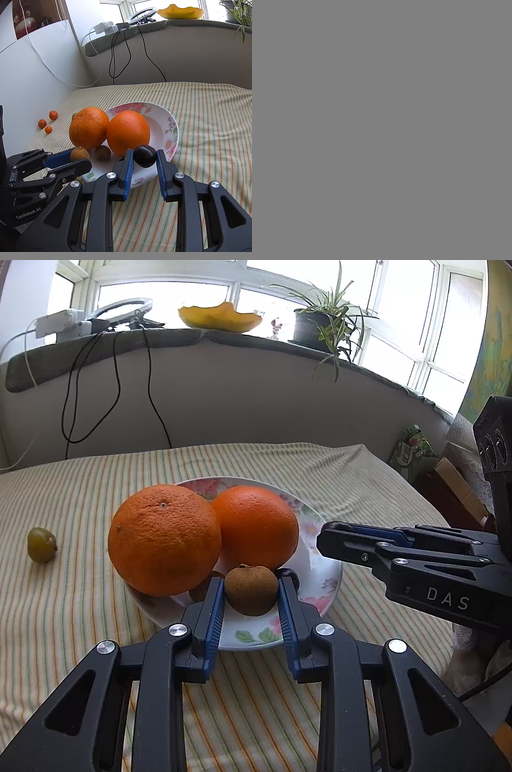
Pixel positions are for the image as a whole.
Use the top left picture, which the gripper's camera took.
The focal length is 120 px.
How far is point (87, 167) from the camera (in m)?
0.12
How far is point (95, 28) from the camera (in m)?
0.44
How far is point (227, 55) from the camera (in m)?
0.31
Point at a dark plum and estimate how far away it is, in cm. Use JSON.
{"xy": [144, 156], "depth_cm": 11.3}
